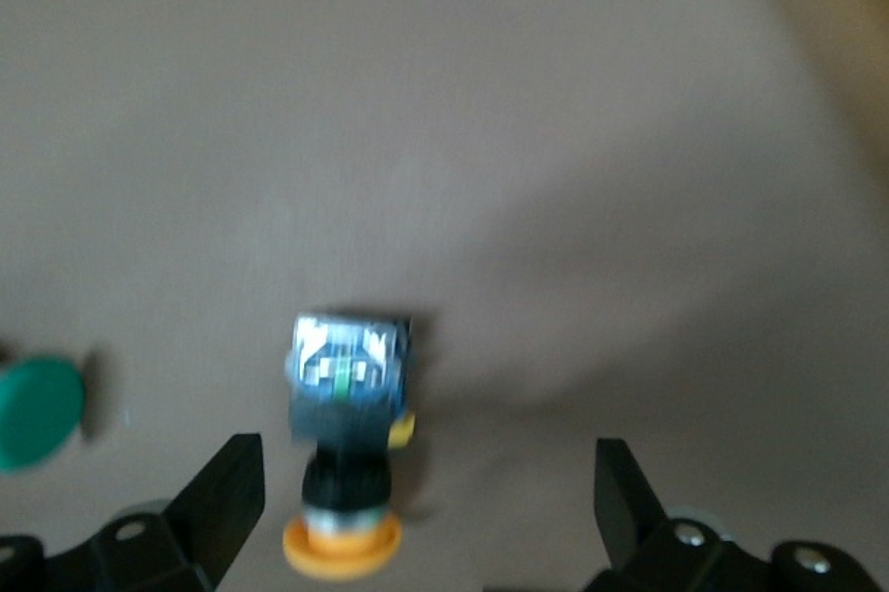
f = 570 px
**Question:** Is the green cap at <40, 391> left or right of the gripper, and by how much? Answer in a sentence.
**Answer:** Laterally, the green cap at <40, 391> lies away from the gripper tips by 141 mm to the left.

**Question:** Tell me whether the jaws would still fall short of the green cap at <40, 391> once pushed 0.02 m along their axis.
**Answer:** Yep

